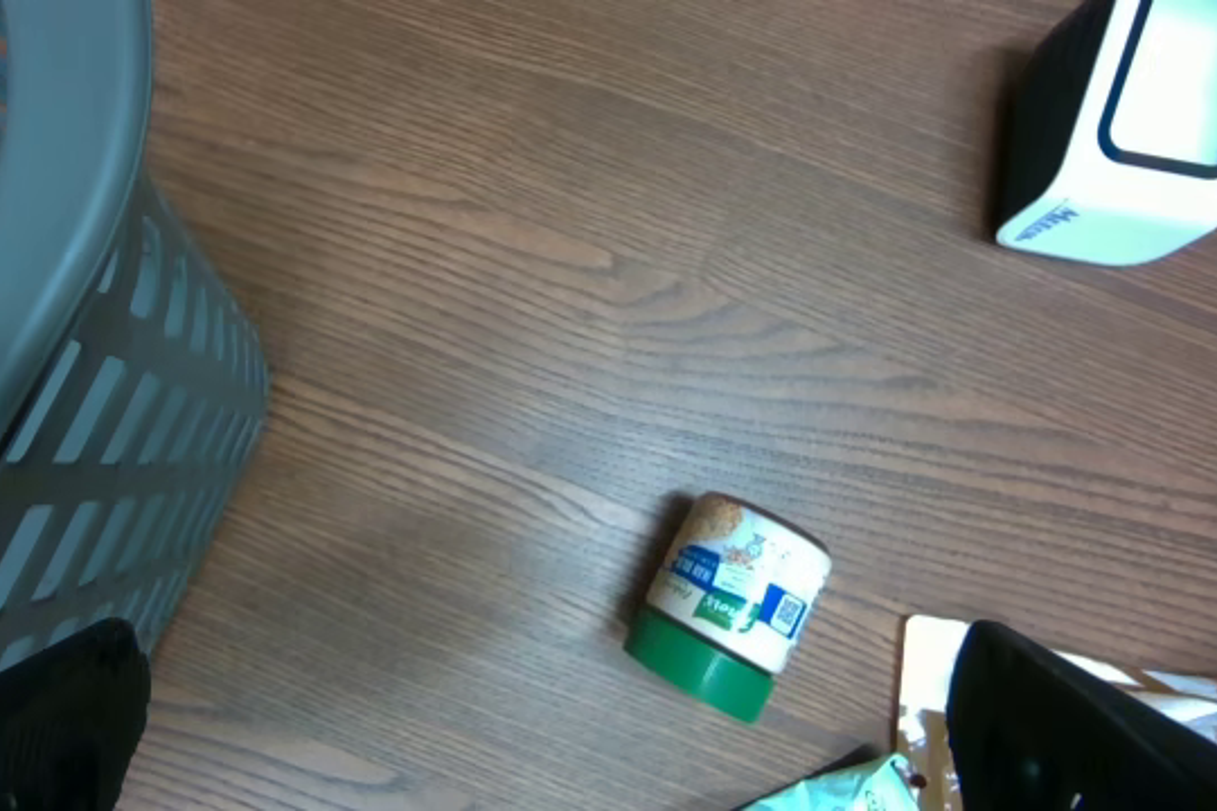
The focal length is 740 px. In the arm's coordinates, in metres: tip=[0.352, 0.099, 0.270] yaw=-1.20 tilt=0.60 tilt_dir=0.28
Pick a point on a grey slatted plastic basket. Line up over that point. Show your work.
Grey slatted plastic basket: at (7, 348)
Where the gripper would land: (476, 549)
Gap right in the picture ~ -0.067 m
Gap up in the picture ~ 0.040 m
Picture right, in the arm's axes = (cos(yaw), sin(yaw)) = (cos(-1.20), sin(-1.20)) = (0.362, -0.932)
Picture up, in the arm's axes = (-sin(yaw), cos(yaw)) = (0.932, 0.362)
Move = gap right * picture right + gap up * picture up = -0.067 * (0.362, -0.932) + 0.040 * (0.932, 0.362) = (0.013, 0.077) m
Goal = tip + move = (0.352, 0.099) + (0.013, 0.077) = (0.365, 0.176) m
Distance to move = sqrt(0.013**2 + 0.077**2) = 0.078 m
Already lined up (within 0.02 m)? 0.078 >= 0.02, so no
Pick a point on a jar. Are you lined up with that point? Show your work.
Jar: at (720, 622)
Where the gripper would land: (476, 549)
Gap right in the picture ~ 0.101 m
Gap up in the picture ~ -0.027 m
Picture right, in the arm's axes = (cos(yaw), sin(yaw)) = (cos(-1.20), sin(-1.20)) = (0.362, -0.932)
Picture up, in the arm's axes = (-sin(yaw), cos(yaw)) = (0.932, 0.362)
Move = gap right * picture right + gap up * picture up = 0.101 * (0.362, -0.932) + (-0.027) * (0.932, 0.362) = (0.011, -0.104) m
Goal = tip + move = (0.352, 0.099) + (0.011, -0.104) = (0.363, -0.005) m
Distance to move = sqrt(0.011**2 + (-0.104)**2) = 0.105 m
Lined up (within 0.02 m)? 0.105 >= 0.02, so no
